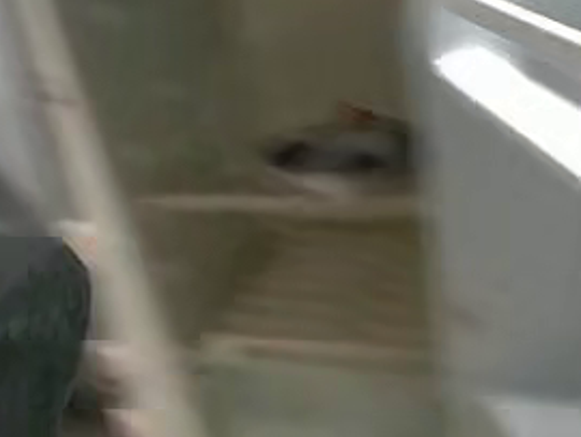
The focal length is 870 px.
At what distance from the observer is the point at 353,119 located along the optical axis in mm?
862

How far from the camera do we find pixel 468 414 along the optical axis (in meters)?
0.540

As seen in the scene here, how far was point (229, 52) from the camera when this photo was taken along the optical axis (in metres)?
0.978

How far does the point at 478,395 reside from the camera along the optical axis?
0.532 meters

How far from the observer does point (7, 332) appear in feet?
0.254

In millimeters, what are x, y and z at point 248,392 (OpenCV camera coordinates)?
(-44, 183, 904)

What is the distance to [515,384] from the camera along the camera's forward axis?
521mm

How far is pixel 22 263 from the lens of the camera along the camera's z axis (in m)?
0.086

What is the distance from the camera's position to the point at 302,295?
955 millimetres

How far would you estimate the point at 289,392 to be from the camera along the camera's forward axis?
0.885 metres
